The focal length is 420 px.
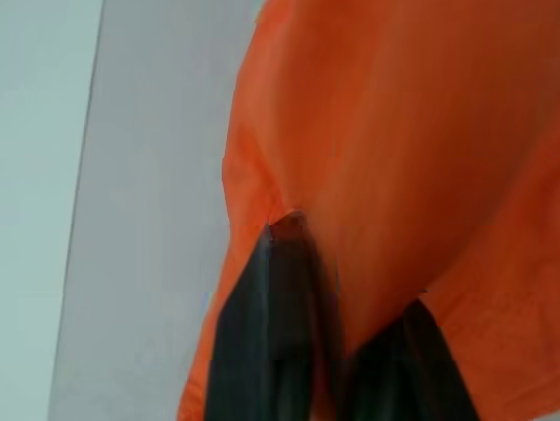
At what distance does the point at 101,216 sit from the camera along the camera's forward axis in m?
0.268

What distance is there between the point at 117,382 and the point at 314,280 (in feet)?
0.699

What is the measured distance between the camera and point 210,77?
0.261 m

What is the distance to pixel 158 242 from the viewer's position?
0.247 meters

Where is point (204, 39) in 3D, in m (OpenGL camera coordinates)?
(-0.050, 0.113, -0.271)

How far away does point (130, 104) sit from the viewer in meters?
0.281

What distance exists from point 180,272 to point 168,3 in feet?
0.634

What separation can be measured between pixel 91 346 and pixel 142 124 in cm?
14.5

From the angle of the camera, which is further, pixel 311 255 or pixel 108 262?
pixel 108 262

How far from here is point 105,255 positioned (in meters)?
0.259

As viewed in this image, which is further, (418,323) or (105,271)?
(105,271)

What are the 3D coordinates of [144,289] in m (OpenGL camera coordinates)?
(-0.081, -0.047, -0.243)

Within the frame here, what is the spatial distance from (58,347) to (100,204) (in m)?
0.095

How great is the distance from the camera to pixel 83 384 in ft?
0.800

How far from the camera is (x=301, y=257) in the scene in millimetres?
70

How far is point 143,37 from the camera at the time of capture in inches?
11.55

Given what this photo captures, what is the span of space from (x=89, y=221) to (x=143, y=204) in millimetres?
44

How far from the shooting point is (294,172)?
100 millimetres

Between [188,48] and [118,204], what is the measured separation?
0.114 m

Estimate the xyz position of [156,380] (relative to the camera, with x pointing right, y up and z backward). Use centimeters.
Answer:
(-6.9, -9.4, -22.7)

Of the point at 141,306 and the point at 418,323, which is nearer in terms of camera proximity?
the point at 418,323
